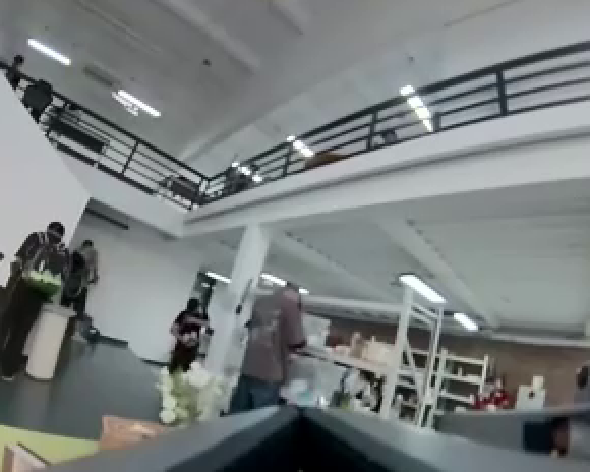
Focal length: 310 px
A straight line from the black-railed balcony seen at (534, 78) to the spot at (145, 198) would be 541.9 centimetres long.
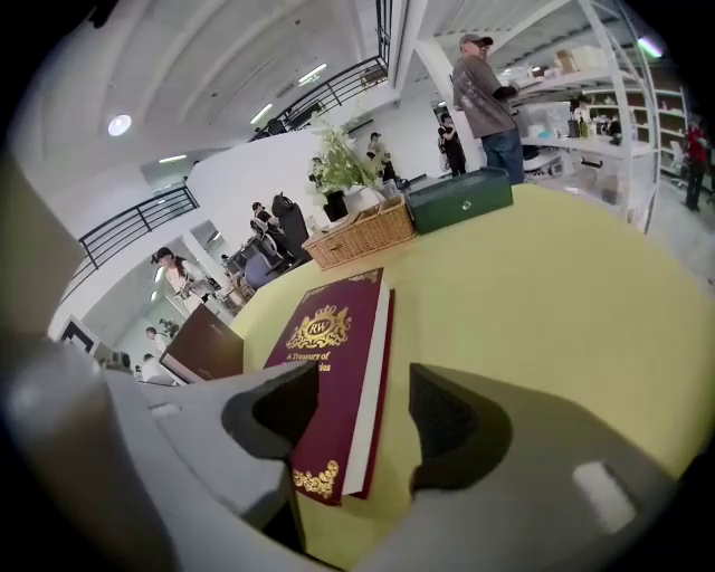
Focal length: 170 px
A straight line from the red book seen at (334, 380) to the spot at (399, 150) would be 569.7 centimetres long.
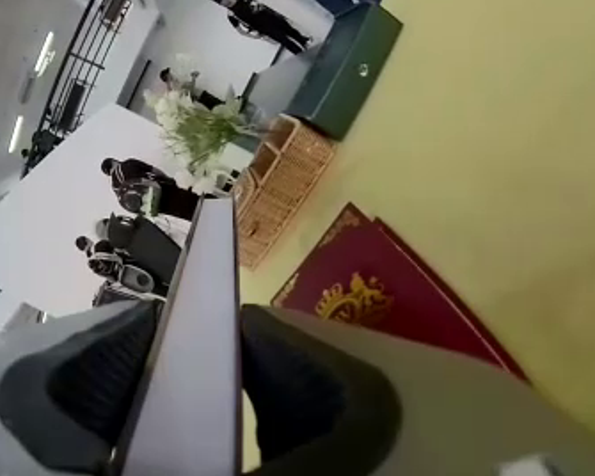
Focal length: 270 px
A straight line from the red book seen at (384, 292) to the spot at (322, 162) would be 29.1 centimetres long.
